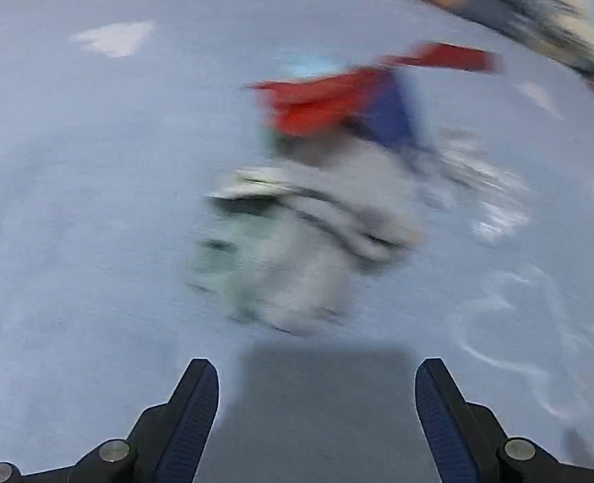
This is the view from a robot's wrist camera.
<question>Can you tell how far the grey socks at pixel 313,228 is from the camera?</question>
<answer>Around 0.210 m</answer>
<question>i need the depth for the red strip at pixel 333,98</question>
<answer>Around 0.198 m</answer>
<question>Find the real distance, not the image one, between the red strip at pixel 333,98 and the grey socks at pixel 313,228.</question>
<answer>Around 0.066 m</answer>
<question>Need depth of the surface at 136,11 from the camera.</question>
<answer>Around 0.386 m</answer>
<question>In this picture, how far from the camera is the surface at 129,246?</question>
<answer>Around 0.224 m</answer>
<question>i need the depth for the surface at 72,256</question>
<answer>Around 0.211 m</answer>
